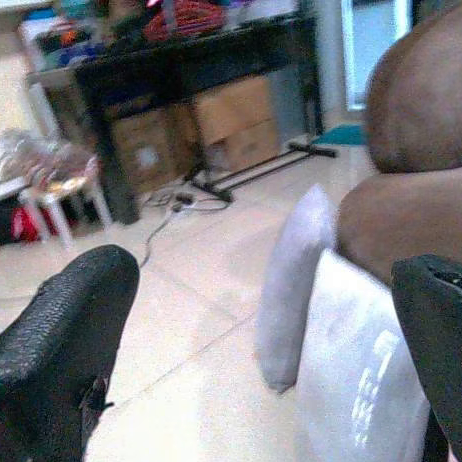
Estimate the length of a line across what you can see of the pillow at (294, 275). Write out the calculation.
Physical size ≈ 44.6 cm
Endpoints: (265, 380), (320, 187)
Apparent size = √((320 - 265)² + (380 - 187)²) = 201 px
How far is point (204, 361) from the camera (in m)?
1.019
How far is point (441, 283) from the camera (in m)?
0.077
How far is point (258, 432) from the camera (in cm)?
81.8
